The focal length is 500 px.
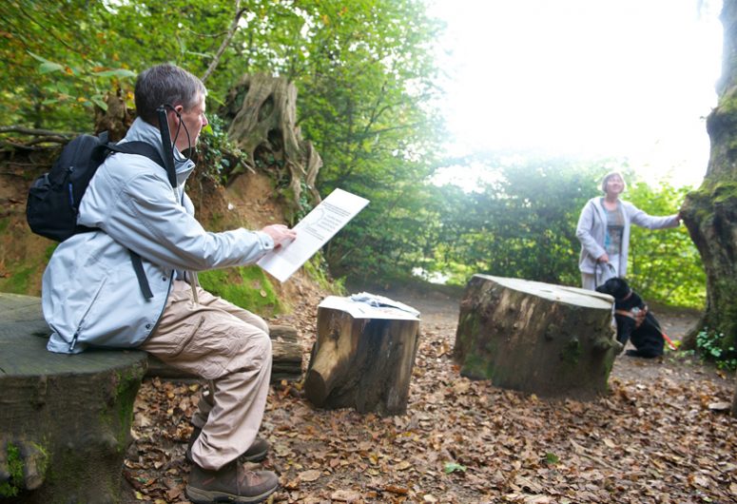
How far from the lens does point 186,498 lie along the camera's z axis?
99.6 inches

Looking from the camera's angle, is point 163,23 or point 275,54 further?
point 275,54

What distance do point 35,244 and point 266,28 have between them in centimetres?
638

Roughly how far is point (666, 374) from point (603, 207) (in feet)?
6.96

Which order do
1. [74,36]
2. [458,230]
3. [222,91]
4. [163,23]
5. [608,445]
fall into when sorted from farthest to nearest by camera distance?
[458,230] → [222,91] → [163,23] → [74,36] → [608,445]

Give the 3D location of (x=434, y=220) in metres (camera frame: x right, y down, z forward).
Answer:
(1.52, -0.74, 11.59)

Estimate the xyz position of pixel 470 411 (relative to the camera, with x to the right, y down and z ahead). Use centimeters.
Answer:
(83, 130, 408)

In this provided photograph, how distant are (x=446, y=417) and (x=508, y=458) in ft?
2.14

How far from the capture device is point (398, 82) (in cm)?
1041

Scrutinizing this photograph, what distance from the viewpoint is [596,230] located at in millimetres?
6395

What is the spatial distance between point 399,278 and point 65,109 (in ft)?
23.1

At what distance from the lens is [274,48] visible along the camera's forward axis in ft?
32.5

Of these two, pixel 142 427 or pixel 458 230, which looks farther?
pixel 458 230

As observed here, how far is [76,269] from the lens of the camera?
206 centimetres

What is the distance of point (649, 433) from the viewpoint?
4.00m

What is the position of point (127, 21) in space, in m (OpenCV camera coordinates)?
(-3.91, -3.74, 8.12)

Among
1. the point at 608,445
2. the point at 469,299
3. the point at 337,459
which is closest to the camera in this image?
the point at 337,459

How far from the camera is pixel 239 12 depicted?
16.8 ft

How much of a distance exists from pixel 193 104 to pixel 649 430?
4.14 meters

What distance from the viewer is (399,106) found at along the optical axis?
36.6ft

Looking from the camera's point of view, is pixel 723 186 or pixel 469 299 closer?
pixel 469 299

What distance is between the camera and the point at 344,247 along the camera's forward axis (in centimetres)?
1090

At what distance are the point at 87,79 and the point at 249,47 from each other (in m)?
5.68
